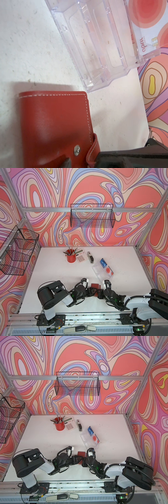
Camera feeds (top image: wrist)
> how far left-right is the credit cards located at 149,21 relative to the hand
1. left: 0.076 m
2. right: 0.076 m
2.
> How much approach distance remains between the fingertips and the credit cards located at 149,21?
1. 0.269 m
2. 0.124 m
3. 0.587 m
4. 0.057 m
2.
